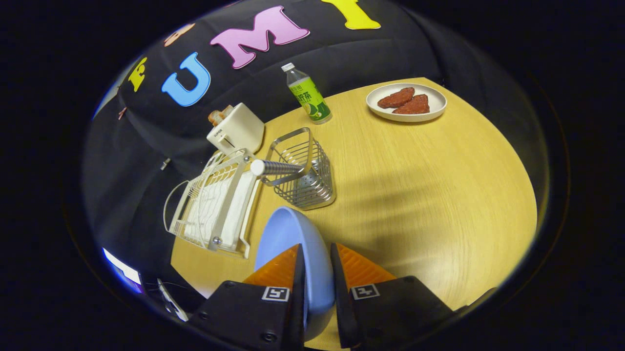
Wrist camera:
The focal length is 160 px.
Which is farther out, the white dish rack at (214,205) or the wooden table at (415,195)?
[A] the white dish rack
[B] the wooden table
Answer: A
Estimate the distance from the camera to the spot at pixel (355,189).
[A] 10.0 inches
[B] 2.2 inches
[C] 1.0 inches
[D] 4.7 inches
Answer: A
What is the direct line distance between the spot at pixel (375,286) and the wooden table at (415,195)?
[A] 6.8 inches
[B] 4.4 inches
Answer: A
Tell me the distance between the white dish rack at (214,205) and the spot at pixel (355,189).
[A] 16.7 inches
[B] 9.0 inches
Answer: A
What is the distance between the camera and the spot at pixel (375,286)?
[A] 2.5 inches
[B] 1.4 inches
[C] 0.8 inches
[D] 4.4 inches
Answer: A
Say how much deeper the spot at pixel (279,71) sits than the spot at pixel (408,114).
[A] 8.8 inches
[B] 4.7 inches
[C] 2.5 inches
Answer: A
